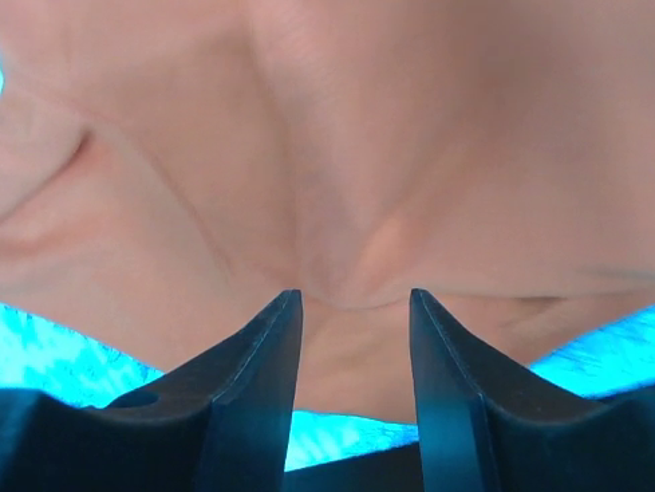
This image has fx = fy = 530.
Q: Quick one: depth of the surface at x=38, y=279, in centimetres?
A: 26.5 centimetres.
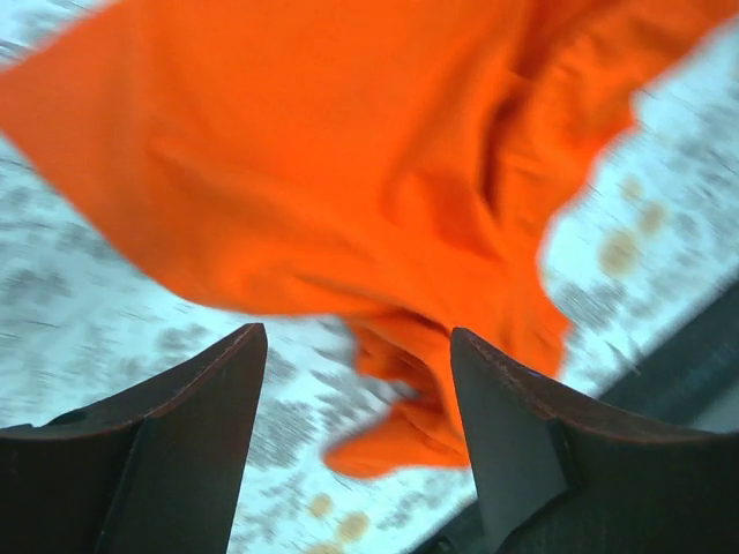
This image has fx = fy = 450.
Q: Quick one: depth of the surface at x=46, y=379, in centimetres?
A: 26.8 centimetres.
